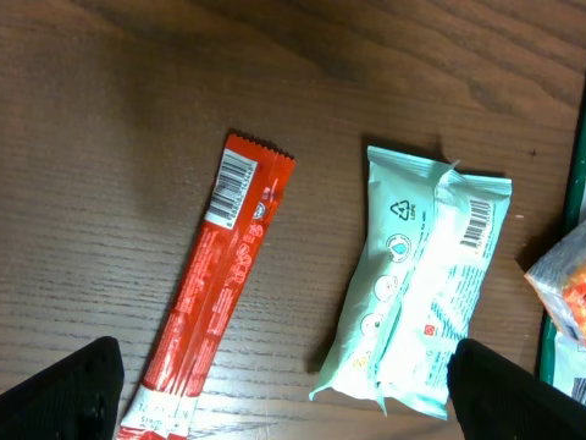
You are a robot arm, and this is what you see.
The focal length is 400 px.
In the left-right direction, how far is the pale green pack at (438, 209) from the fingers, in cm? The sideways correction needed to align the end effector with the pale green pack at (438, 209) is 7.3 cm right.
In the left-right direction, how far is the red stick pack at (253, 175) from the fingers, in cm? The sideways correction needed to align the end effector with the red stick pack at (253, 175) is 1.2 cm left.
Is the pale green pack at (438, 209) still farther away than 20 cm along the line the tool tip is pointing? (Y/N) N.
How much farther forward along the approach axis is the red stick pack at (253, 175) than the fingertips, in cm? Projected onto the approach axis, the distance from the fingertips to the red stick pack at (253, 175) comes to 9.9 cm.
